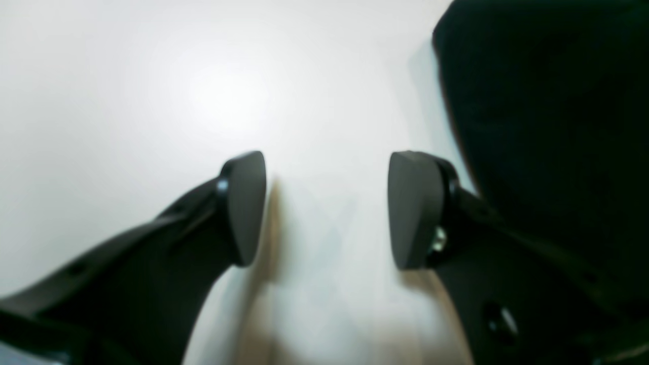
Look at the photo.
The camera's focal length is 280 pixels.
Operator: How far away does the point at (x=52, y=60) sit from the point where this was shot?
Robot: approximately 130 mm
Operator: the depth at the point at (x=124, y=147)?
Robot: approximately 127 mm
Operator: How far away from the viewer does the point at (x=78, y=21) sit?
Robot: approximately 133 mm
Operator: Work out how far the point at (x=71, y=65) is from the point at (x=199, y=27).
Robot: approximately 63 mm
